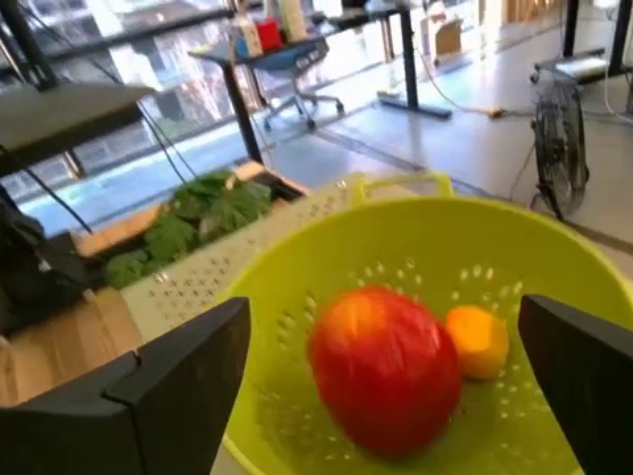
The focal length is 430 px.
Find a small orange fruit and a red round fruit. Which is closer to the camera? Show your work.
Small orange fruit: pixel (476, 339), depth ≈ 18.2 cm
Red round fruit: pixel (383, 367), depth ≈ 14.7 cm
Depths: 14.7 < 18.2
Closer: red round fruit
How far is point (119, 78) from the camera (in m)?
3.22
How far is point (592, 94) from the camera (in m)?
3.04
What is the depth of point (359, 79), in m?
3.90
